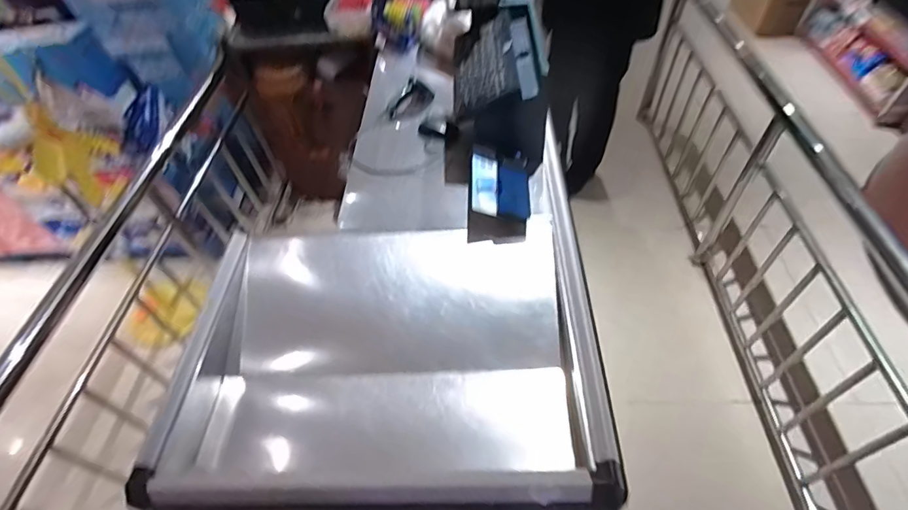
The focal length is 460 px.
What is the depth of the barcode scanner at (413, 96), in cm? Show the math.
Edges: (421, 80), (391, 120)
Physical span ≈ 14.9 cm
Apparent span = sqrt((421 - 391)^2 + (120 - 80)^2) = 50 px
Distance = focal length * physical span / apparent span = 460 * 14.9 / 50 = 137.1 cm
